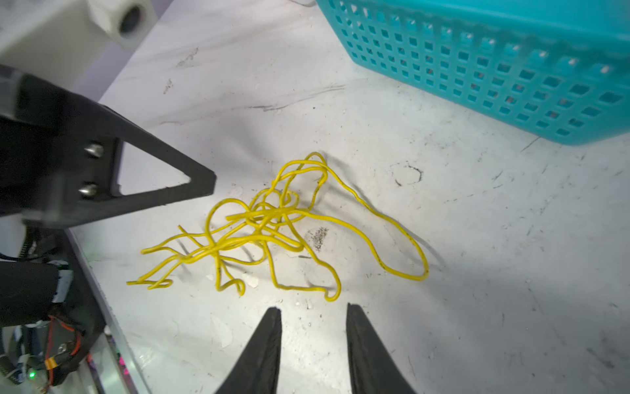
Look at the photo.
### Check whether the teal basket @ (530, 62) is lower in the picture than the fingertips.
No.

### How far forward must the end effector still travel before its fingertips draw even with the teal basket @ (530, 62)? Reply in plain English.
Approximately 5.5cm.

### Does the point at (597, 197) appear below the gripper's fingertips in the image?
No.

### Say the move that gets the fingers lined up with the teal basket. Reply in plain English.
Move 10.4cm to the right and 9.1cm up.

